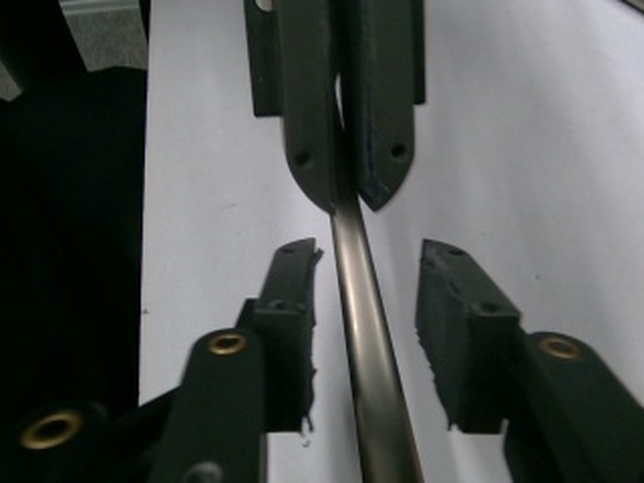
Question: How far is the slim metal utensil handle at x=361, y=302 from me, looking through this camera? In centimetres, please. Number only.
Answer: 9.1

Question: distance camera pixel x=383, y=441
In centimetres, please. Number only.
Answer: 7.8

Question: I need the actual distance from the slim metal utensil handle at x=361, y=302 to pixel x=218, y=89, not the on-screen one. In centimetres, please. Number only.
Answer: 12.7

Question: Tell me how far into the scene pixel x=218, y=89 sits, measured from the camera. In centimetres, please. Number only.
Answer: 18.0

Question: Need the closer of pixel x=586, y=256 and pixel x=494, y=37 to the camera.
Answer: pixel x=586, y=256

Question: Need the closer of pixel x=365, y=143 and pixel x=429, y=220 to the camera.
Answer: pixel x=365, y=143

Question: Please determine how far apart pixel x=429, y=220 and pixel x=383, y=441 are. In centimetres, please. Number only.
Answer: 9.3

